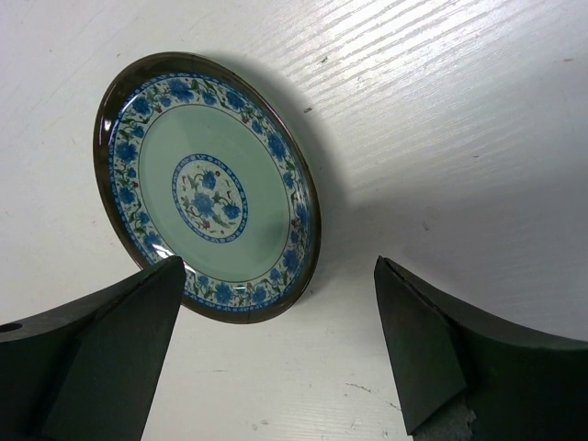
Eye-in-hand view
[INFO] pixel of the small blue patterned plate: column 207, row 188
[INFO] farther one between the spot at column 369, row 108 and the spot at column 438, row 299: spot at column 369, row 108
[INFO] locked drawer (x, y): Not found.
